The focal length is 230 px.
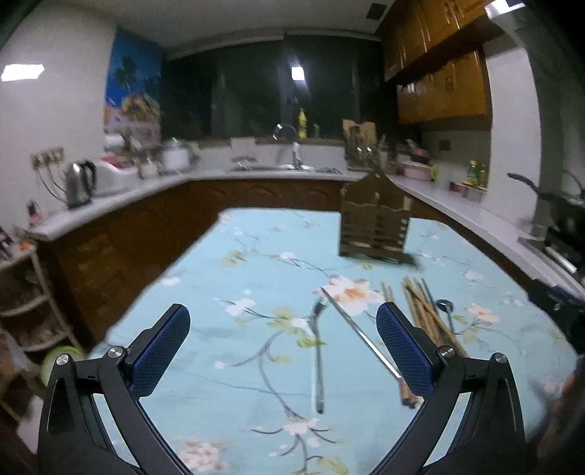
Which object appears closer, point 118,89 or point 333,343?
point 333,343

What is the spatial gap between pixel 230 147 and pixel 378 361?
6.764ft

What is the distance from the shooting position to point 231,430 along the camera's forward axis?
0.145 m

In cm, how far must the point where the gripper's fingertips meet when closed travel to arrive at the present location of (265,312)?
19.1

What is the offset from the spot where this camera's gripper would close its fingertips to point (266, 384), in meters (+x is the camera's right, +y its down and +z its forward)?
(-0.016, 0.115, 0.068)

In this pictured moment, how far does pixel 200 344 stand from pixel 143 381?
8.06 inches

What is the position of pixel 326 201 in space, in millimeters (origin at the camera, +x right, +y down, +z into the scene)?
(295, -251, 1454)

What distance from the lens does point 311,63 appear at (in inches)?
65.82

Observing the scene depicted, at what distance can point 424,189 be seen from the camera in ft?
3.654

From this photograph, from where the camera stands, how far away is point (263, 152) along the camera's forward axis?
75.02 inches

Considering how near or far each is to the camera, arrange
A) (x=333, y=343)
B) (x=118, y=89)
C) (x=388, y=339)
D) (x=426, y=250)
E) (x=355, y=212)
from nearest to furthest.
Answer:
(x=388, y=339)
(x=333, y=343)
(x=355, y=212)
(x=426, y=250)
(x=118, y=89)

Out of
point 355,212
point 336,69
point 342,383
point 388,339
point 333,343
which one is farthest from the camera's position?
point 336,69

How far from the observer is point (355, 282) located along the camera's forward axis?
1.228 feet

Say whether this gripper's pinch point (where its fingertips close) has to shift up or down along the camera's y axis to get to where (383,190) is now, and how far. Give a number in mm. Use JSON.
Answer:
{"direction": "up", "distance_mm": 143}

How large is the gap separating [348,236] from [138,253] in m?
1.087

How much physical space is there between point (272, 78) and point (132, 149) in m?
1.441

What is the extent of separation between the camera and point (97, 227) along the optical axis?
740mm

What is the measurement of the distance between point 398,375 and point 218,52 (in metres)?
2.721

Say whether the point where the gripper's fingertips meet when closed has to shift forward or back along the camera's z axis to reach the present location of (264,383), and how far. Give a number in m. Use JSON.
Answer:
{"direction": "forward", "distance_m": 0.069}

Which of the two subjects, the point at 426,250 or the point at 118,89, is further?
the point at 118,89

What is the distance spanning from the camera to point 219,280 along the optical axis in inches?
14.89

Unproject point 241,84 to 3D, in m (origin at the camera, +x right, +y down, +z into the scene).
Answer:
(-0.405, -1.545, 1.833)

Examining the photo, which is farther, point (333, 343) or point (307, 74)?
point (307, 74)

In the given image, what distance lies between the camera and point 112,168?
2.941 feet

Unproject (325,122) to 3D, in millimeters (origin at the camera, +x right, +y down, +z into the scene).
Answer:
(406, -1080, 1852)

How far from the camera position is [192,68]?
1771 mm

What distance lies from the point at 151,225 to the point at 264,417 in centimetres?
125.9
